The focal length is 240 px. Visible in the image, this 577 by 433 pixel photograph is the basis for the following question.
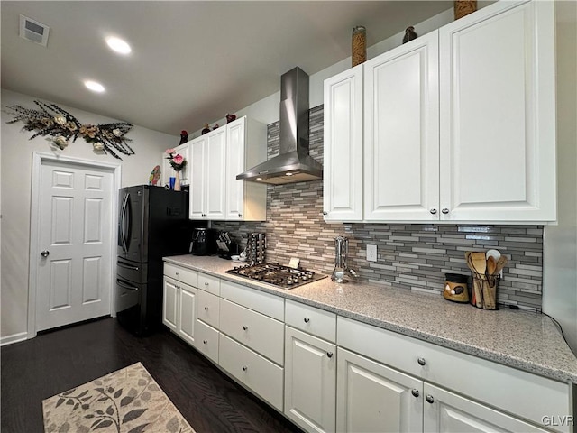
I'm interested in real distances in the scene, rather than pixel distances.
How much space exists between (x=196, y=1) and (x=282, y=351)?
2.24m

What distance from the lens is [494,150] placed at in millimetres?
1094

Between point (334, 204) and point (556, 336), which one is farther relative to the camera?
point (334, 204)

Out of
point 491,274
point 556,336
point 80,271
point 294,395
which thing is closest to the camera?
point 556,336

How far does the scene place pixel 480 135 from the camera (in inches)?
44.3

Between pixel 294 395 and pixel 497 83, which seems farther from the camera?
pixel 294 395

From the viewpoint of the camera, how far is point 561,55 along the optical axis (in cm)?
119

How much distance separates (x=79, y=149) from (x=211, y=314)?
8.87 ft

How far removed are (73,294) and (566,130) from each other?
465cm

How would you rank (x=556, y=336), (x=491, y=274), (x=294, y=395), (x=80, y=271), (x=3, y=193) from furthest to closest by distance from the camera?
(x=80, y=271) > (x=3, y=193) > (x=294, y=395) > (x=491, y=274) > (x=556, y=336)

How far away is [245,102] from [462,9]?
2.06m

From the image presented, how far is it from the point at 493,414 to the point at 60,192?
4.19 meters

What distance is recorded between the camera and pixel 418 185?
130 centimetres

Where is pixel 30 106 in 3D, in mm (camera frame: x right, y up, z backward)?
(-2835, 1202, -2633)

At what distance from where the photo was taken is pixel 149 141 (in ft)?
11.6

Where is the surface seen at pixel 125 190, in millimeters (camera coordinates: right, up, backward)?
(-2045, 323, -3014)

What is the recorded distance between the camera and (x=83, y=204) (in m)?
3.08

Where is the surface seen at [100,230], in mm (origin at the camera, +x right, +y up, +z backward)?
(-2513, -187, -3207)

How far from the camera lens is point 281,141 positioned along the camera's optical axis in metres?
2.17

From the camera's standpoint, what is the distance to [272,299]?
1.61 m

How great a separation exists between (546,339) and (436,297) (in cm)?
54

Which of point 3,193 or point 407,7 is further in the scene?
point 3,193

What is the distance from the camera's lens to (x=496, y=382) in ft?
2.84
